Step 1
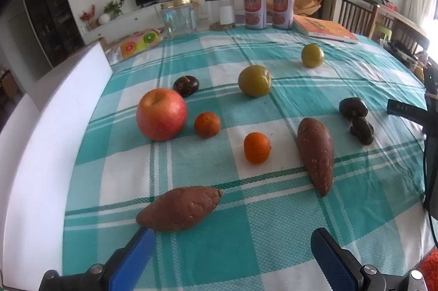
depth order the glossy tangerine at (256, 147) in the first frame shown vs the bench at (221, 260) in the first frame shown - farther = glossy tangerine
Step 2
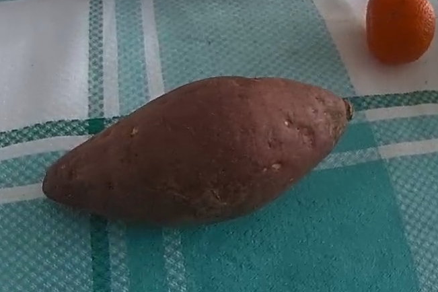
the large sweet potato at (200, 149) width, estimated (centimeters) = 4
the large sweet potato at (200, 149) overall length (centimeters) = 7
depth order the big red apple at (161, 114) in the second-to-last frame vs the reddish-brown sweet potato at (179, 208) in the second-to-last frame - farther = big red apple
